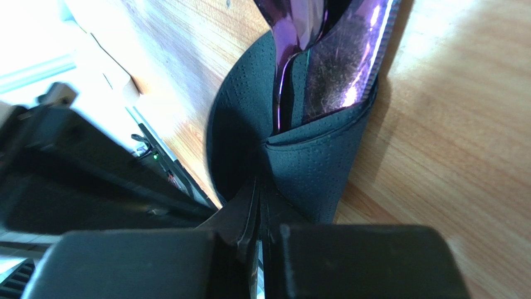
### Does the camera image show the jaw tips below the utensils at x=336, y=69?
yes

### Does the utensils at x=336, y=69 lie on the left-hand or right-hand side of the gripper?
right

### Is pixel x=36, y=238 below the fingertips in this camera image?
yes

